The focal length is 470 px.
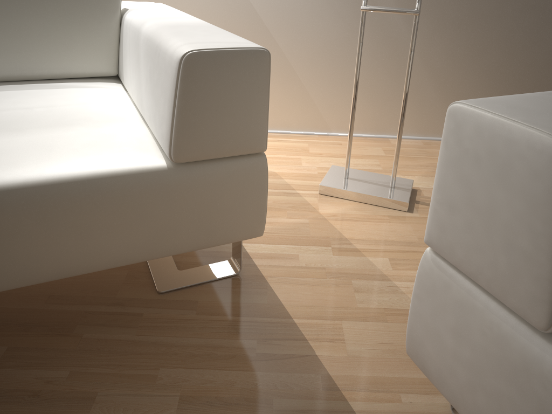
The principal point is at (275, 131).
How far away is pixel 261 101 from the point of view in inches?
33.6

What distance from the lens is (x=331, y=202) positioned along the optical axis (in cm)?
151

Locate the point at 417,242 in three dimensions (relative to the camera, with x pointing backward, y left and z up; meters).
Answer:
(-1.32, -0.40, -0.31)

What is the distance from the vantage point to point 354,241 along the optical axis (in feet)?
4.30

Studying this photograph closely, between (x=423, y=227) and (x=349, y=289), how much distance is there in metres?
0.40

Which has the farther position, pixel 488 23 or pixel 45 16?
pixel 488 23

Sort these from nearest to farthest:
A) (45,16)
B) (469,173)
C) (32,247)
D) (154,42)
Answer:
(469,173)
(32,247)
(154,42)
(45,16)

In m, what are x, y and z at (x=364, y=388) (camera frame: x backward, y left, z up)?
(-0.85, -0.16, -0.47)

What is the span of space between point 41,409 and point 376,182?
44.3 inches

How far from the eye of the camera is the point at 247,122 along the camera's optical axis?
2.80 feet

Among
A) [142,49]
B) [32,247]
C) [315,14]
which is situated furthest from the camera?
[315,14]

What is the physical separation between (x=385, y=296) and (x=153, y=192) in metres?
0.61

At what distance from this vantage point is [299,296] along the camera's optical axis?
3.55 ft

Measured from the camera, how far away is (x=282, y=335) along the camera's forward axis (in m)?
0.97

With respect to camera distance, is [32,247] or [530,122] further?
[32,247]

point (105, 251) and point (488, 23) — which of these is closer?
point (105, 251)

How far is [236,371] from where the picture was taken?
88 cm

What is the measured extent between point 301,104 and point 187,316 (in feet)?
4.00

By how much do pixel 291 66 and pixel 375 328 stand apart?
4.06ft

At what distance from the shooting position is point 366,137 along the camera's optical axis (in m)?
2.11

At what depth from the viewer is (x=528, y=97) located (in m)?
0.57

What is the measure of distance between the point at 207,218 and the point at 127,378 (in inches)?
12.5

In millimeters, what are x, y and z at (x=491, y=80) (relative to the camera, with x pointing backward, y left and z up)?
(-2031, -929, 221)
